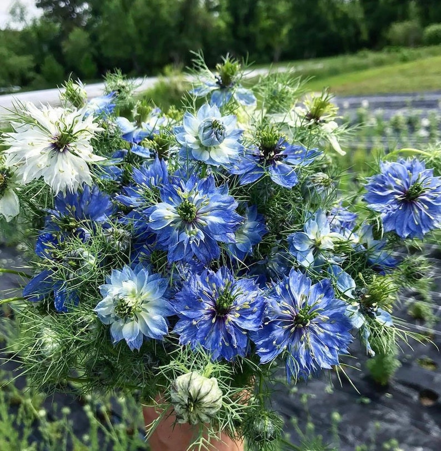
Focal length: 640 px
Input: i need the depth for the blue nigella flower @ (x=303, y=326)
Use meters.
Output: 0.267 metres
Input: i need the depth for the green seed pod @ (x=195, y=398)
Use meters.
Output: 0.250 metres
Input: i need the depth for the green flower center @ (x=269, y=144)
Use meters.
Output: 0.294 metres
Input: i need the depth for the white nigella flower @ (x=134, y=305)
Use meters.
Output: 0.262 metres
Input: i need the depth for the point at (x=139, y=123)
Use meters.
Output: 0.330 metres
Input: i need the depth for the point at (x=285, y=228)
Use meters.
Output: 0.300 metres
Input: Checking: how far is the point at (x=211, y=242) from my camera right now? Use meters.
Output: 0.269 metres
